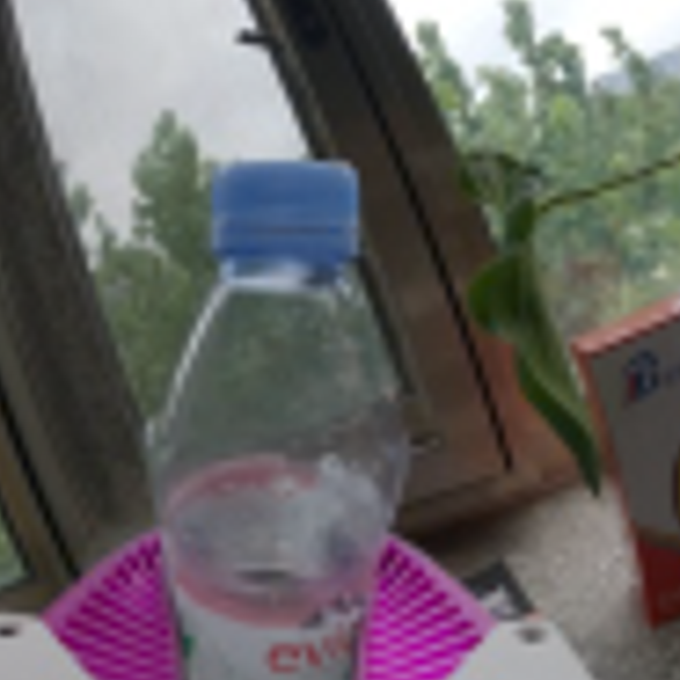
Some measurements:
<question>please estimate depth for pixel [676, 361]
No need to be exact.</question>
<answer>35 centimeters.</answer>
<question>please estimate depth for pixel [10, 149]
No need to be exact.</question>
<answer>75 centimeters.</answer>
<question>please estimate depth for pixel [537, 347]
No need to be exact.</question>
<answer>31 centimeters.</answer>
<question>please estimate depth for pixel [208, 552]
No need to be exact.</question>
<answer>10 centimeters.</answer>
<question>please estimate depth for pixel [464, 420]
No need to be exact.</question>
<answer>60 centimeters.</answer>
